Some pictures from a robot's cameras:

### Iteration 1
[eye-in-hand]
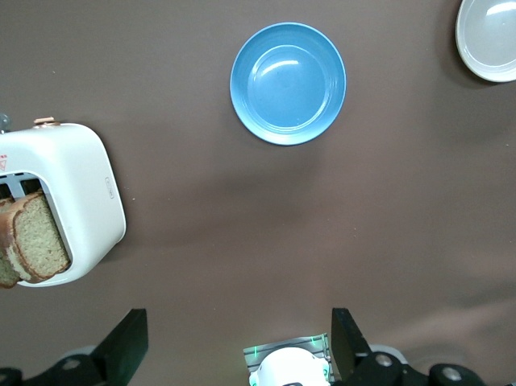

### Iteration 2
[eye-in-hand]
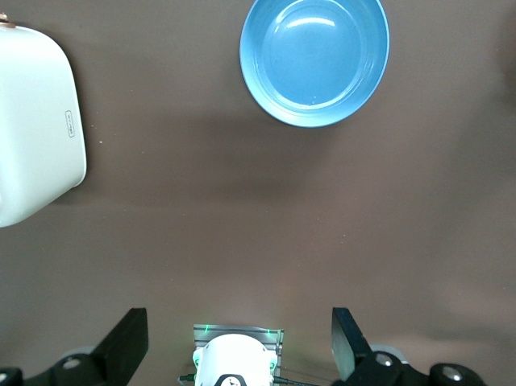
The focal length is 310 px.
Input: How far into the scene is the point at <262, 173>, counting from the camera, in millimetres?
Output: 517
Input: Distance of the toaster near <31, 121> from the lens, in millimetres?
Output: 365
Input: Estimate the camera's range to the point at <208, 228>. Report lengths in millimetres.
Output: 563
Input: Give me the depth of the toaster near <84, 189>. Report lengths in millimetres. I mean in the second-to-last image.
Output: 458
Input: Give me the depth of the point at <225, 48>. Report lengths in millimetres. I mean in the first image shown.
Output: 526
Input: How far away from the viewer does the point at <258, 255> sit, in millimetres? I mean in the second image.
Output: 588
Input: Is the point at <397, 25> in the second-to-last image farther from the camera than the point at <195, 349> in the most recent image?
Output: No
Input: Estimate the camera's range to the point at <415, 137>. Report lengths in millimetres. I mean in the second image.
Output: 487
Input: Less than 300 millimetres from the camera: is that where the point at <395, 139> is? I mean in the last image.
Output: No
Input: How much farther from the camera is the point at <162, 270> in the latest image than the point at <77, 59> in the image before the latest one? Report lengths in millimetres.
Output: 90
